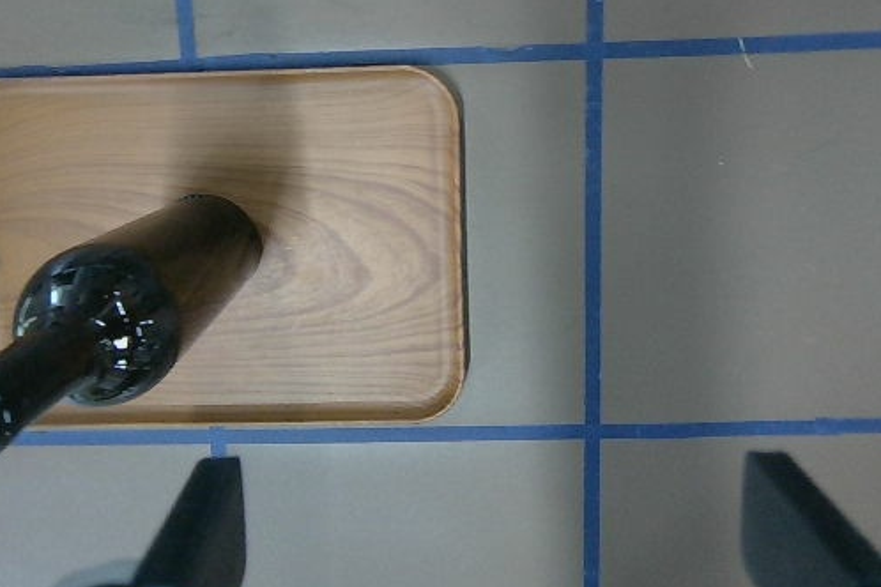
Input: What left-right and up-down translation of the end effector aligns it with the tray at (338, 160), leaving depth alone? Measure in centimeters. Return JSON. Use signs: + is left and down.
Output: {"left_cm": 6.4, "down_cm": -3.5}
Input: For alignment with the bottle at (107, 315), is a left correction of the hand required? Return JSON.
Output: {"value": true}
Input: Still short of the tray after the jaws advance 19 cm straight ahead? Return JSON.
Output: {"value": true}
Input: How far forward of the tool tip is the bottle at (107, 315), along the tool axis? Measure in centimeters. Return JSON.
Output: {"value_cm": 17.7}
